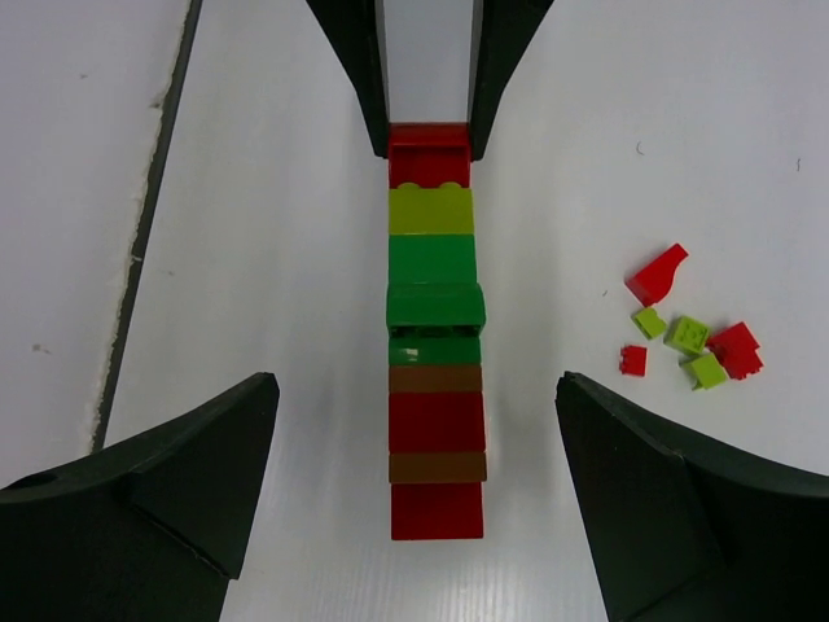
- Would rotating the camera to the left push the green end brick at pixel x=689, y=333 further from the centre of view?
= yes
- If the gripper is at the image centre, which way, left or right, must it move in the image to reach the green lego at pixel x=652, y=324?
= right
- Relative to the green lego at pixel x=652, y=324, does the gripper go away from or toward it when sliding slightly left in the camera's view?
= away from
